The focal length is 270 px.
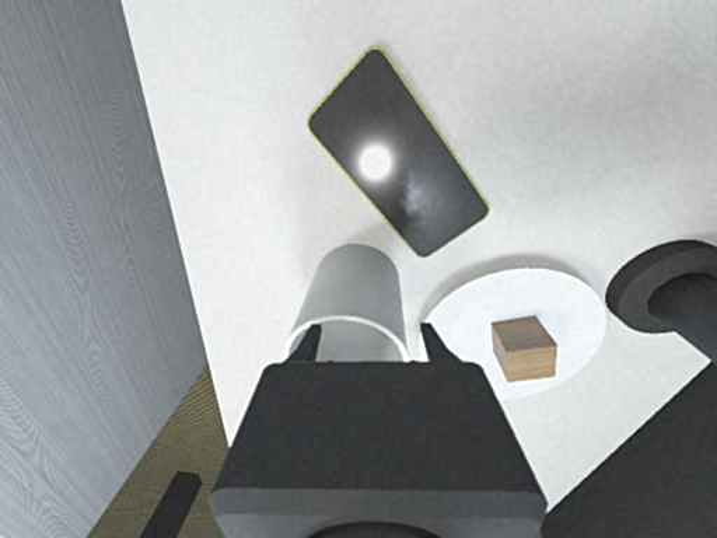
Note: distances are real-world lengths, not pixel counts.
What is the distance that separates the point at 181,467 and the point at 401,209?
2397 mm

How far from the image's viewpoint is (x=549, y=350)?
9.42 inches

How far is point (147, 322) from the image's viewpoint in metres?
0.672

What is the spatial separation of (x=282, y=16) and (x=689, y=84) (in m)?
0.271

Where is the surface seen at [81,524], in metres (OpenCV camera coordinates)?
(-0.571, 0.528, 0.562)

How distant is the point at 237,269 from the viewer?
275 millimetres

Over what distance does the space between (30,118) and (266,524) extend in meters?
0.627

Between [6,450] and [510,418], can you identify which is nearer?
[510,418]

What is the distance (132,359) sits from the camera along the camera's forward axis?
63.9cm

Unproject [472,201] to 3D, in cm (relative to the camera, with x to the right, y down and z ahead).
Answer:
(9.1, -5.4, 21.8)

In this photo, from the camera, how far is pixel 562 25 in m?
0.169

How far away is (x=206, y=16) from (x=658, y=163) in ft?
1.101

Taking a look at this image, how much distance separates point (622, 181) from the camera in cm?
21.1

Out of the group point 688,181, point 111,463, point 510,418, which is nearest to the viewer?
point 688,181

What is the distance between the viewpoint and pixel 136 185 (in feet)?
1.936

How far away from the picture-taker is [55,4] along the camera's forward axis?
40.8 cm

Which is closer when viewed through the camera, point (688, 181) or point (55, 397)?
point (688, 181)
